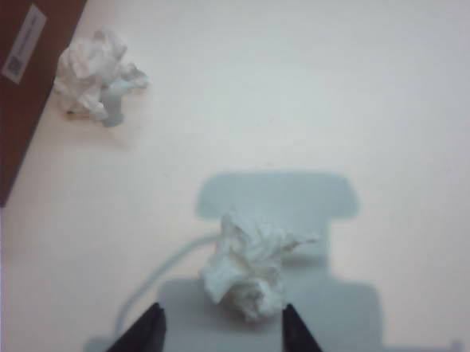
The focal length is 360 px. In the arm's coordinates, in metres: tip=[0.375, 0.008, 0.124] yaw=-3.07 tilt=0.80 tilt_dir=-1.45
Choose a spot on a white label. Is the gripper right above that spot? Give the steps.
White label: pixel (24, 44)
Spot straight below the gripper: (248, 298)
Offset right in the picture ~ -0.122 m
Offset up in the picture ~ 0.125 m
Picture right, in the arm's axes = (cos(yaw), sin(yaw)) = (cos(-3.07), sin(-3.07)) = (-0.997, -0.072)
Picture up, in the arm's axes = (-sin(yaw), cos(yaw)) = (0.072, -0.997)
Move = offset right * picture right + offset up * picture up = -0.122 * (-0.997, -0.072) + 0.125 * (0.072, -0.997) = (0.131, -0.116) m
New position = tip + move = (0.375, 0.008) + (0.131, -0.116) = (0.506, -0.108) m
Distance to move = sqrt(0.131**2 + (-0.116)**2) = 0.175 m
Lined up (within 0.02 m)? 0.175 >= 0.02, so no
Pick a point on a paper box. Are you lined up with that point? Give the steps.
Paper box: pixel (32, 82)
Spot straight below the gripper: (248, 298)
Offset right in the picture ~ -0.125 m
Offset up in the picture ~ 0.112 m
Picture right, in the arm's axes = (cos(yaw), sin(yaw)) = (cos(-3.07), sin(-3.07)) = (-0.997, -0.072)
Picture up, in the arm's axes = (-sin(yaw), cos(yaw)) = (0.072, -0.997)
Move = offset right * picture right + offset up * picture up = -0.125 * (-0.997, -0.072) + 0.112 * (0.072, -0.997) = (0.133, -0.103) m
New position = tip + move = (0.375, 0.008) + (0.133, -0.103) = (0.508, -0.095) m
Distance to move = sqrt(0.133**2 + (-0.103)**2) = 0.168 m
Lined up (within 0.02 m)? 0.168 >= 0.02, so no
